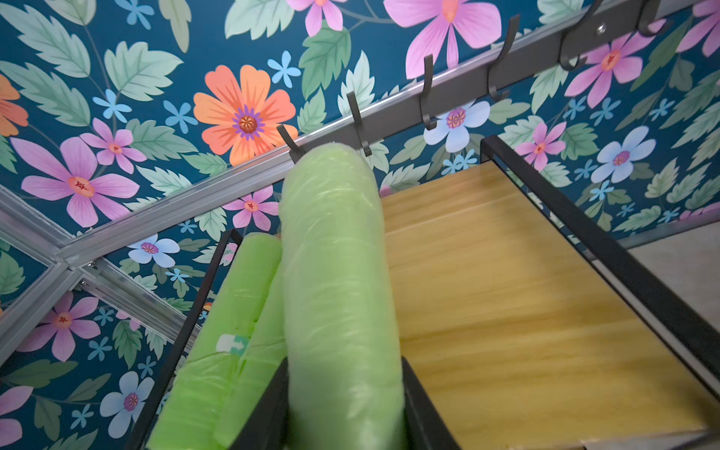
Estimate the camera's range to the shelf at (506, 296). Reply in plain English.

The camera is separated from the shelf at (506, 296) by 6.1 inches.

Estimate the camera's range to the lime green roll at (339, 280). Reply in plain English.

The camera is separated from the lime green roll at (339, 280) by 3.2 inches.

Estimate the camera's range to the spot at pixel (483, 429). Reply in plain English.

The camera is separated from the spot at pixel (483, 429) by 4.7 inches.

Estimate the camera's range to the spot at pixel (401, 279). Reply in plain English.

The camera is separated from the spot at pixel (401, 279) by 7.6 inches.

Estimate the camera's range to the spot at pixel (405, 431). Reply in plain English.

The camera is separated from the spot at pixel (405, 431) by 2.8 inches.

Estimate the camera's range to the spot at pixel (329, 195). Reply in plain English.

The camera is separated from the spot at pixel (329, 195) by 3.8 inches.

